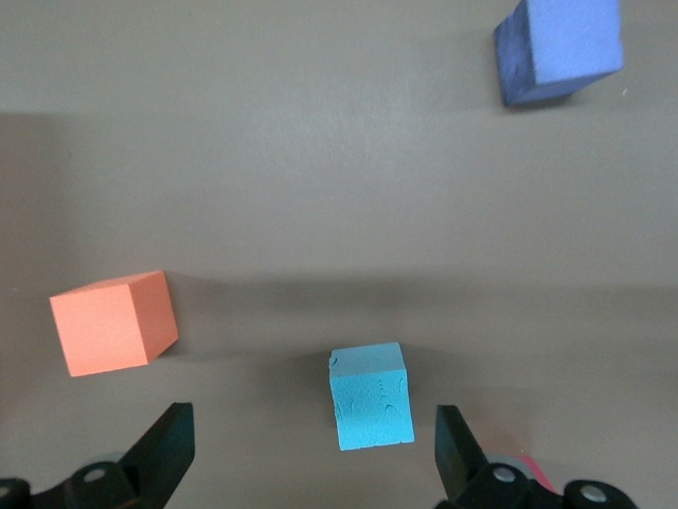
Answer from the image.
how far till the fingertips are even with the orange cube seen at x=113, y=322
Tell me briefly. Still 13.4 cm.
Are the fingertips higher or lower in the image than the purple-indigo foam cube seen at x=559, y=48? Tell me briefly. The fingertips are lower in the image.
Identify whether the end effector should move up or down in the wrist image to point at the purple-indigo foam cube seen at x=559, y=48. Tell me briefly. In the picture, up.
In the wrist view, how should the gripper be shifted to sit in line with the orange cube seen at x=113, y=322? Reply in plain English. 15.7 cm to the left and 0.4 cm up, then it's aligned.
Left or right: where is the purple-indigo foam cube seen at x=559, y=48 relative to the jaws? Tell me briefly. The purple-indigo foam cube seen at x=559, y=48? right.
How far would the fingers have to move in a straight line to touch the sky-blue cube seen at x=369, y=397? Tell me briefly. About 14.8 cm.
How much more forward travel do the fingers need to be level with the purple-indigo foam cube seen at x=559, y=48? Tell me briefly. 12.4 cm in the pointing direction.
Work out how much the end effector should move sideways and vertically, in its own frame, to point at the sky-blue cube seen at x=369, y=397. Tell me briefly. Go 3.0 cm to the right and 5.2 cm down.
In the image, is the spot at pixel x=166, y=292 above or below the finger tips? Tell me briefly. The spot at pixel x=166, y=292 appears above the finger tips in the image.
